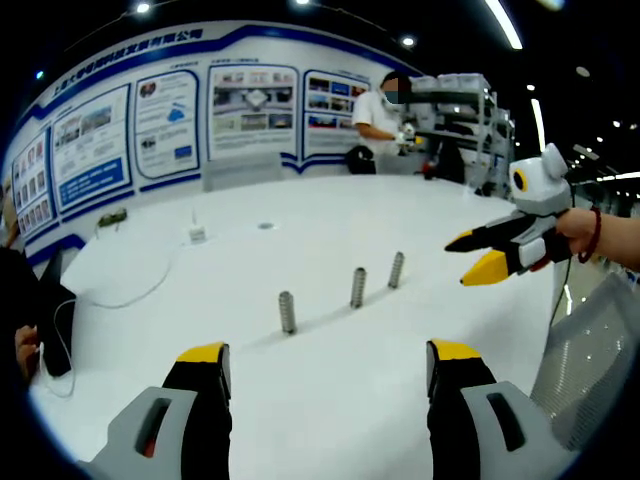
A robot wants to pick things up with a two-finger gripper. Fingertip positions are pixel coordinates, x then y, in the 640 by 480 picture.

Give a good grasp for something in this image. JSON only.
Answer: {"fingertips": [[275, 324], [297, 307]]}

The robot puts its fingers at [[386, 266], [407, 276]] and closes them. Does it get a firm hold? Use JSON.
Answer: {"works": true}

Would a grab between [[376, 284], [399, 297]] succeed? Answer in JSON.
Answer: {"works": false, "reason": "misses"}

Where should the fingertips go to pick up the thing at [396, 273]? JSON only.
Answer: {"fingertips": [[381, 268], [411, 274]]}

